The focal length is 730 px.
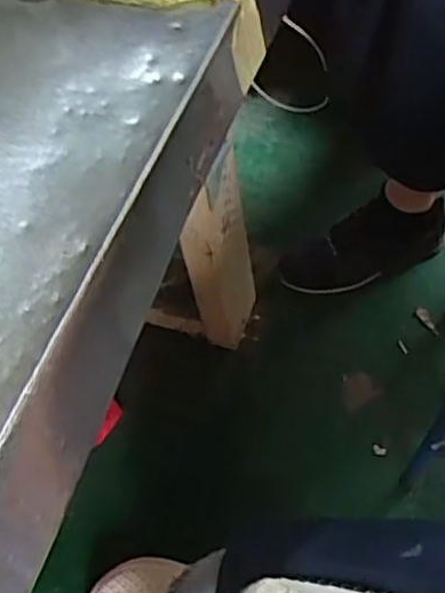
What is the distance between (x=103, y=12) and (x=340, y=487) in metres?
0.723

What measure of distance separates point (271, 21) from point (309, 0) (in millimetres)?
75

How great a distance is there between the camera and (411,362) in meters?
1.070

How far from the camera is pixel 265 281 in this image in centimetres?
113.6

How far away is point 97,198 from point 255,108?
1047mm

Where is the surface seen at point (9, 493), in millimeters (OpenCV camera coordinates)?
(-86, 81, 299)

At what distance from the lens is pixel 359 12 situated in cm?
86.0

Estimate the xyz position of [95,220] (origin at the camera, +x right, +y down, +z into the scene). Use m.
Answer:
(-0.061, -0.037, 0.358)

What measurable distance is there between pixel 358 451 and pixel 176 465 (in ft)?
0.833

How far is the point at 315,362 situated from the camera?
108.2cm

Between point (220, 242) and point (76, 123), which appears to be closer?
point (76, 123)

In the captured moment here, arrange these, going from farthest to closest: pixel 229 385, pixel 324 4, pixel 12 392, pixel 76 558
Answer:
pixel 229 385 → pixel 76 558 → pixel 324 4 → pixel 12 392

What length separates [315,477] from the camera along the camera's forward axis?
0.990 meters

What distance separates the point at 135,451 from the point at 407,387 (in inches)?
15.86

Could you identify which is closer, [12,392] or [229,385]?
[12,392]

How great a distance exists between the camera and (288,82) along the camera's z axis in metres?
1.038

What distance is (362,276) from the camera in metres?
1.133

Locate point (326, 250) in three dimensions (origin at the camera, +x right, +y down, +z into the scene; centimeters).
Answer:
(16.2, -7.2, 112.6)

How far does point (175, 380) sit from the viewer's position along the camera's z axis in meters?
1.058

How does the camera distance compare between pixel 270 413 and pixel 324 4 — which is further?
pixel 270 413

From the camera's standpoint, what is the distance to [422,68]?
3.023ft

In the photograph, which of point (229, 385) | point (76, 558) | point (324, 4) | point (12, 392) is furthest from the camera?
point (229, 385)

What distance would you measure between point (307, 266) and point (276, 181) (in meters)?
0.227
